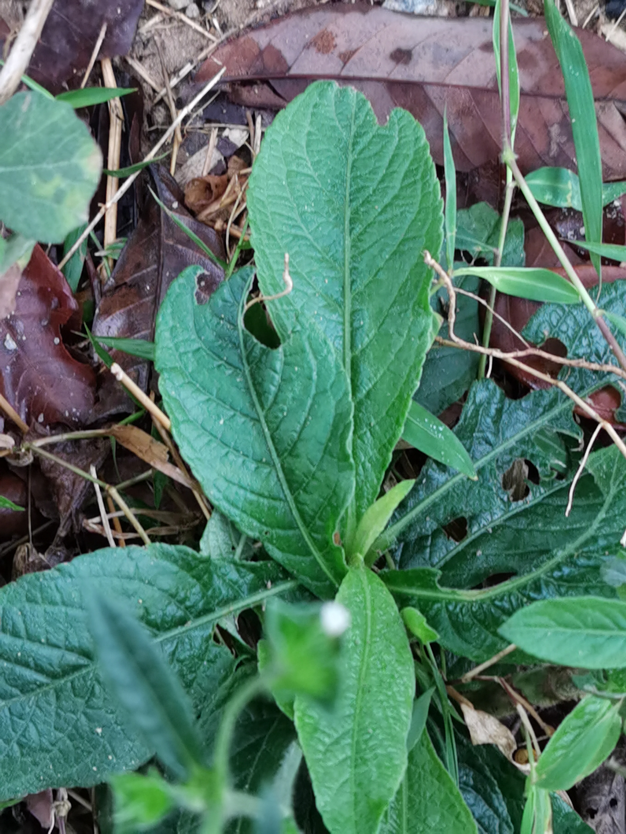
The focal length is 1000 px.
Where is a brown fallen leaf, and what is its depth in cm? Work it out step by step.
Pixel: (150, 452)
Edge pixels: (115, 425), (198, 488)
Size in pixels = √((198 - 115)² + (488 - 425)²) = 104 px
Physical size ≈ 3.4 cm
Distance = focal length × physical size / size in pixels = 1000 × 3.4 / 104 = 32.7 cm
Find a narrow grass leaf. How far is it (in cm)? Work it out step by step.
Pixel: (450, 193)
Edge pixels: (446, 109), (451, 268)
Size in pixels = √((451 - 446)² + (268 - 109)²) = 159 px
Physical size ≈ 5.2 cm
Distance = focal length × physical size / size in pixels = 1000 × 5.2 / 159 = 32.7 cm
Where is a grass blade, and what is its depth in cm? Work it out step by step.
Pixel: (526, 283)
Edge pixels: (456, 269), (579, 296)
Size in pixels = √((579 - 456)² + (296 - 269)²) = 126 px
Physical size ≈ 4.0 cm
Distance = focal length × physical size / size in pixels = 1000 × 4.0 / 126 = 31.7 cm
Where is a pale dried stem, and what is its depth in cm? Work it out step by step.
Pixel: (145, 159)
Edge pixels: (58, 268), (224, 68)
Size in pixels = √((224 - 58)² + (268 - 68)²) = 260 px
Physical size ≈ 9.3 cm
Distance = focal length × physical size / size in pixels = 1000 × 9.3 / 260 = 35.8 cm
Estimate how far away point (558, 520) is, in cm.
30.9
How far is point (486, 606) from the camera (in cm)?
29.3
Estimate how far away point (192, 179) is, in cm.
35.5
